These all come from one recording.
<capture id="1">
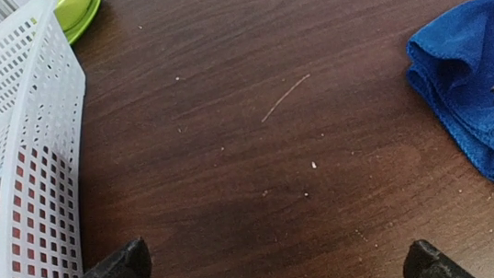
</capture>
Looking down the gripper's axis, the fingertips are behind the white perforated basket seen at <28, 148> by 2.9 in.
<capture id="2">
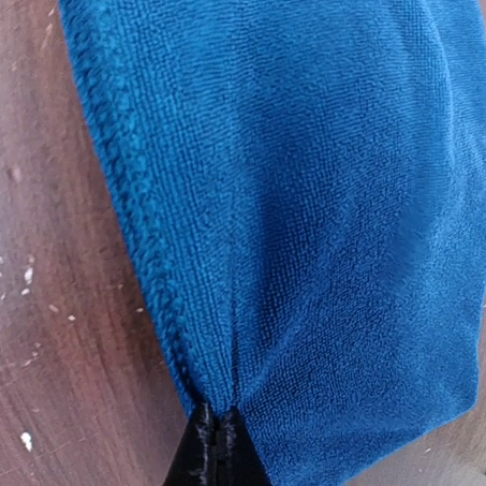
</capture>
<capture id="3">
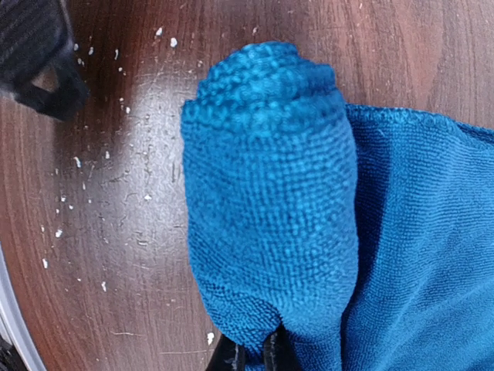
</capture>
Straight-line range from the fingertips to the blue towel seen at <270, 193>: 2.6 in.
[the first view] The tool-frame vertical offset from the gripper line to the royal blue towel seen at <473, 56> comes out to 1.5 in up.
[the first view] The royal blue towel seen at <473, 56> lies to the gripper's right.
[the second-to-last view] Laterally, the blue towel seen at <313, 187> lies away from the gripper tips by 1.0 in right.
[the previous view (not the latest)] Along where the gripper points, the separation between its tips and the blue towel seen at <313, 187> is 1.2 in.
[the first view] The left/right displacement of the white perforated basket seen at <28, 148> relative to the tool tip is 6.8 in left.
